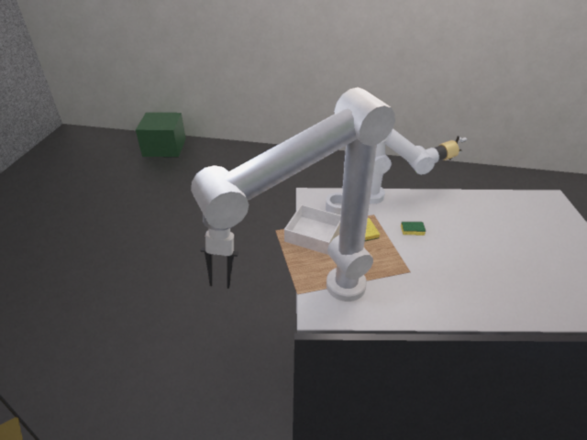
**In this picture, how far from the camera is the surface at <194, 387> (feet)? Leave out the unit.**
7.2

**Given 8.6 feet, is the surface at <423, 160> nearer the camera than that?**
yes

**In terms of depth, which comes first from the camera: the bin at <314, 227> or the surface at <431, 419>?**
surface at <431, 419>

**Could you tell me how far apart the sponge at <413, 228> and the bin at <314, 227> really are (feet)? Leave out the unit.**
1.3

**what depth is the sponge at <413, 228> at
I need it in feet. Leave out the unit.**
5.5

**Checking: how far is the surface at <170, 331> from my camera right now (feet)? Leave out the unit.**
8.0

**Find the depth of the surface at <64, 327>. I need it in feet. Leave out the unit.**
8.1

